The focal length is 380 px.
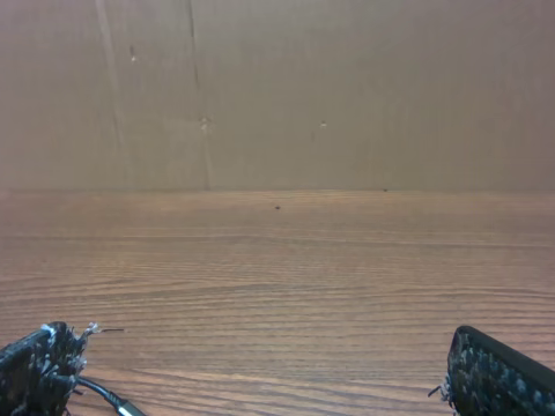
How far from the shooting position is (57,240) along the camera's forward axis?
0.513 m

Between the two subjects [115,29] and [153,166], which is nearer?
[115,29]

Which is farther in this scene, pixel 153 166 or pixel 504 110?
pixel 153 166

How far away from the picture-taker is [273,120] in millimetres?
598

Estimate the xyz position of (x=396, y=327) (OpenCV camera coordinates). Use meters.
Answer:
(0.109, 0.111, 0.349)

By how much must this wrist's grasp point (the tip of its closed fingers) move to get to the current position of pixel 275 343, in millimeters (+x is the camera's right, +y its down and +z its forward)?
(1, 87, 240)

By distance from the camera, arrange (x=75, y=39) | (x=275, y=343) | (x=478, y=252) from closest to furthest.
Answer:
(x=275, y=343), (x=478, y=252), (x=75, y=39)

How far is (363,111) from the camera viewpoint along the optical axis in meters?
0.581

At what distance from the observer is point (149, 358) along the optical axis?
12.71 inches

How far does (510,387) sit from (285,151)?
1.835ft

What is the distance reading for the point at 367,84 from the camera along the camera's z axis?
56.4 centimetres

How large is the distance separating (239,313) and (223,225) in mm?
186

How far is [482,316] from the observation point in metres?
0.358

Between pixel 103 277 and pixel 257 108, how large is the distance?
13.16 inches

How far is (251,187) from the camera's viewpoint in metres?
0.649

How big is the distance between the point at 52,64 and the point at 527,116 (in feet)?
2.431

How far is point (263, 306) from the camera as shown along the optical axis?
1.247ft

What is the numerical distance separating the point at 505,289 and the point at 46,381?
1.400 feet

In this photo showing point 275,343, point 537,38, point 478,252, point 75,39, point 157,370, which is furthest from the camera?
point 75,39

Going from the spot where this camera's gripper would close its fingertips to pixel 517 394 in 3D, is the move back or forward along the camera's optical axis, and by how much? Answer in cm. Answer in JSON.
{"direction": "back", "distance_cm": 2.4}

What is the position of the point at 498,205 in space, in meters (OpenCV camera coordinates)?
(0.329, -0.004, 0.562)

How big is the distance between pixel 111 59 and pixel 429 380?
59.9 cm

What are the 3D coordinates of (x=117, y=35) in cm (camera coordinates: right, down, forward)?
(-24.4, -26.4, 56.2)

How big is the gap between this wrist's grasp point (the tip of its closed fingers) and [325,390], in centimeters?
22.8

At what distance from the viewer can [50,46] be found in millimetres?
577

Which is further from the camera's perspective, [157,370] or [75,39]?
[75,39]

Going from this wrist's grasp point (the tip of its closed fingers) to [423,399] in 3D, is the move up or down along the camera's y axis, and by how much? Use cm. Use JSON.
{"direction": "down", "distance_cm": 10.9}
